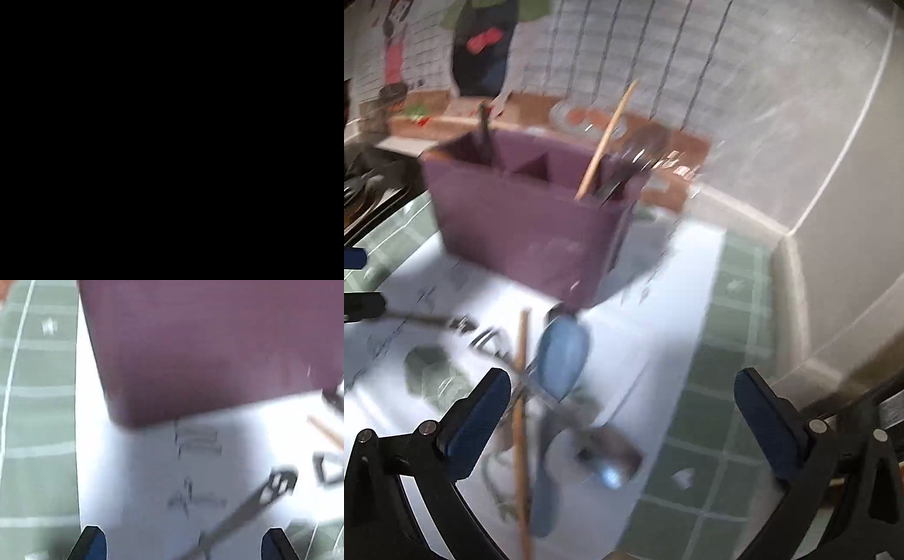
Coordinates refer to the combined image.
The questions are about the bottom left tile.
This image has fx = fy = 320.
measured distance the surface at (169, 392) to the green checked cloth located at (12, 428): 10 cm
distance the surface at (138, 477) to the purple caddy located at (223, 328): 9 cm
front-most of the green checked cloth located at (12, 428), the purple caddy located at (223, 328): The purple caddy
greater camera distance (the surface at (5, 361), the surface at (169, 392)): The surface at (5, 361)
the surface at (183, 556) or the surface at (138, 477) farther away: The surface at (138, 477)
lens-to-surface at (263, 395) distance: 21 cm
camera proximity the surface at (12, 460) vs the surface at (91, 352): The surface at (12, 460)
